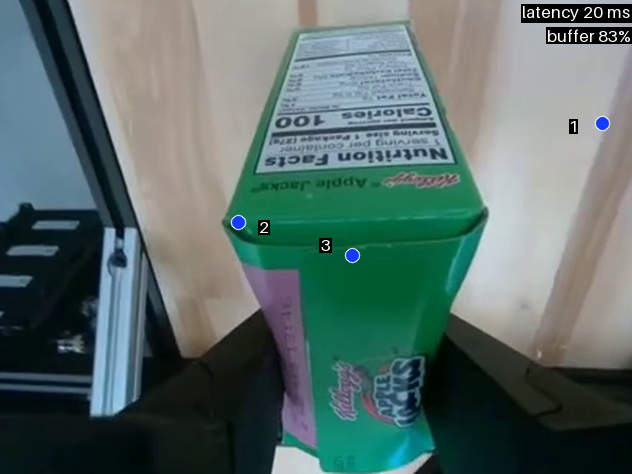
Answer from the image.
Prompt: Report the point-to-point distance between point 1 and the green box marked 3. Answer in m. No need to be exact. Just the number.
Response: 0.20

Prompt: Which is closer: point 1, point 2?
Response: point 2

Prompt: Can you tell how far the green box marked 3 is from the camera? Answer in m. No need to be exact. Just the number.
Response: 0.07

